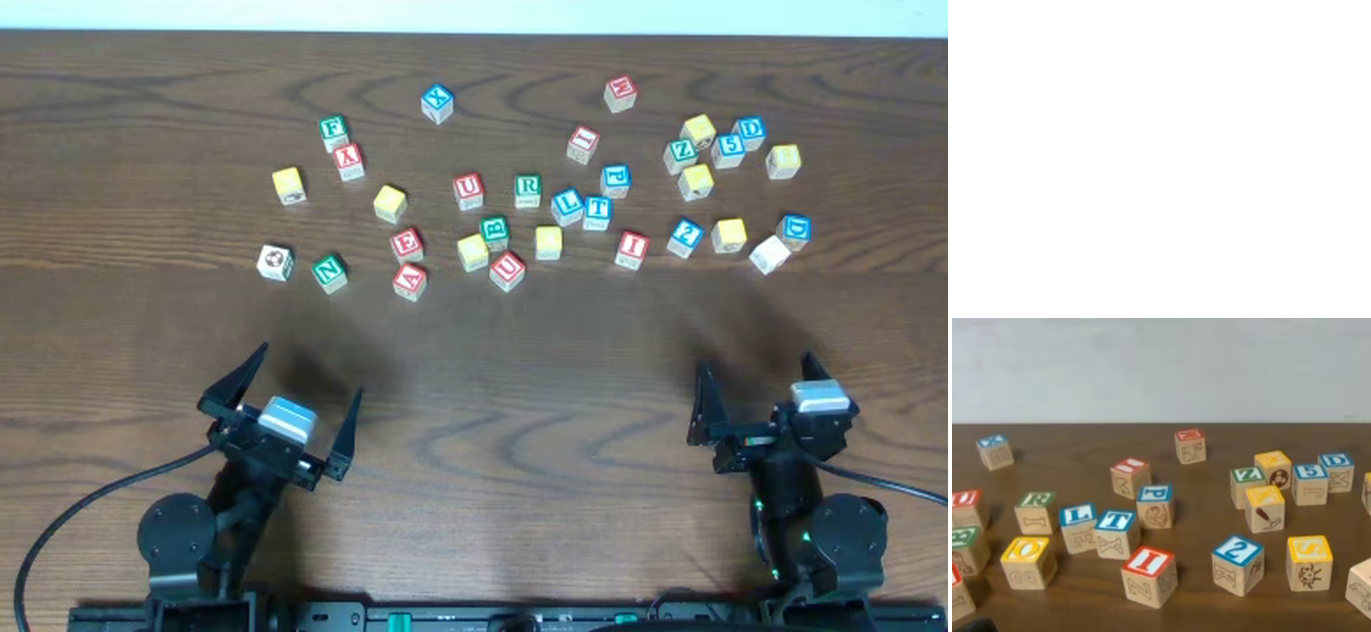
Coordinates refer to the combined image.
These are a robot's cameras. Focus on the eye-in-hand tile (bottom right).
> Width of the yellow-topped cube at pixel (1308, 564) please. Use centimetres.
I'd put it at 3.3 cm.
